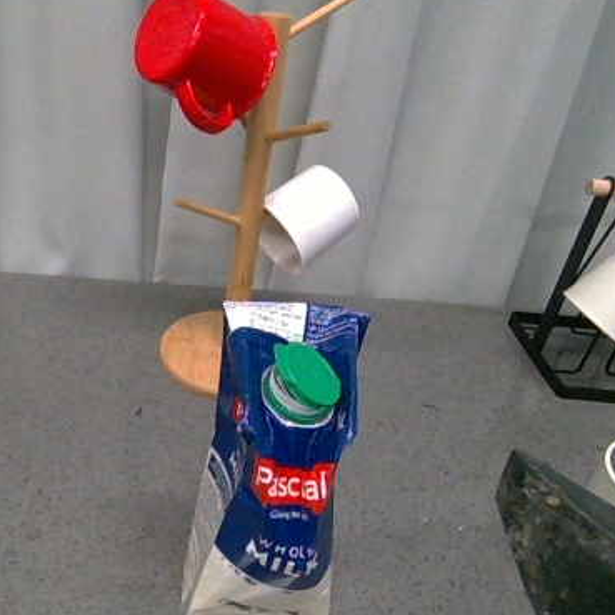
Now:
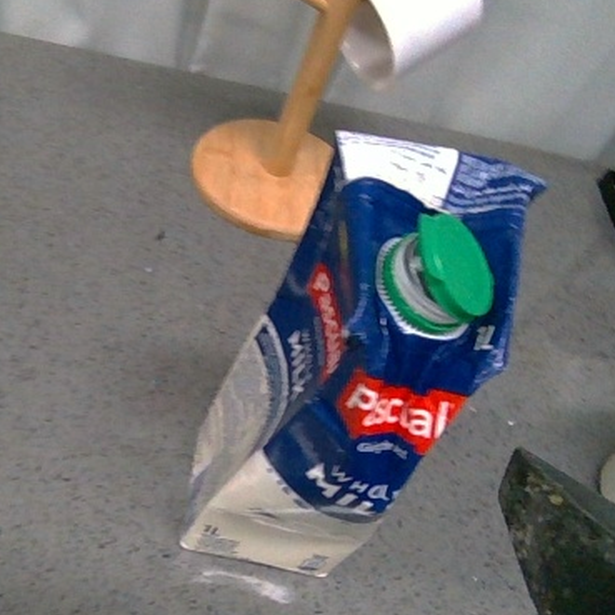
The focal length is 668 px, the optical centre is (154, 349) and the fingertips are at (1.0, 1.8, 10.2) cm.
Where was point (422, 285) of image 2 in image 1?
[286, 390]
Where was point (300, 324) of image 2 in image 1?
[233, 445]
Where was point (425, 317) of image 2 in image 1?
[296, 412]
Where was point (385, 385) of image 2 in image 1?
[279, 465]
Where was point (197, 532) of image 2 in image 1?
out of view
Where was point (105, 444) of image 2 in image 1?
[105, 584]
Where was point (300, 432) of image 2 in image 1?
[234, 518]
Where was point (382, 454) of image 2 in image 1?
[292, 520]
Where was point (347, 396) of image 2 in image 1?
[254, 477]
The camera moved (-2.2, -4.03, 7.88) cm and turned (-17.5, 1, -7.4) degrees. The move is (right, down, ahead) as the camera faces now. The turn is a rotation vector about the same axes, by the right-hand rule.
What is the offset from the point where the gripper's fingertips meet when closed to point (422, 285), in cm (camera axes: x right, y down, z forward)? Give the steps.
In image 1: (286, 390)
Lens distortion: small
Without the rotation = (286, 390) rotated by (17.5, -1, 7.4) degrees = (284, 200)
Disparity in x = 284 - 422 = -138 px
Pixels from centre = 284 - 154 = 130 px
Depth = (focal length * move right - pixels from centre * move ahead) / disparity = (668 * (-2.2) - 130 * 7.88) / (-138) = (-1469.6 - 1024.4) / (-138) = -2494 / (-138) = 18.1 cm
Right of the camera = (x - centre x) * depth / focal length = (422 - 154) * 18.1 / 668 = 7.3 cm
Down from the camera = (y - centre y) * depth / focal length = (285 - 349) * 18.1 / 668 = -1.7 cm
From the fingertips = (right, down, depth) - fingertips = (7.3, -1.7, 18.1) - (1.0, 1.8, 10.2) = (6.3, -3.5, 7.9) cm
Would the fingertips close on that exact spot? no
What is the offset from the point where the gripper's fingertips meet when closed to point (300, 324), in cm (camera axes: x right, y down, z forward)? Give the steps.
In image 1: (233, 445)
Lens distortion: small
Without the rotation = (233, 445) rotated by (17.5, -1, 7.4) degrees = (221, 249)
Disparity in x = 221 - 300 = -79 px
Pixels from centre = 221 - 154 = 67 px
Depth = (focal length * move right - pixels from centre * move ahead) / disparity = (668 * (-2.2) - 67 * 7.88) / (-79) = (-1469.6 - 527.96) / (-79) = -1997.56 / (-79) = 25.3 cm
Right of the camera = (x - centre x) * depth / focal length = (300 - 154) * 25.3 / 668 = 5.5 cm
Down from the camera = (y - centre y) * depth / focal length = (324 - 349) * 25.3 / 668 = -0.9 cm
From the fingertips = (right, down, depth) - fingertips = (5.5, -0.9, 25.3) - (1.0, 1.8, 10.2) = (4.5, -2.7, 15.1) cm
Would the fingertips close on that exact spot? no
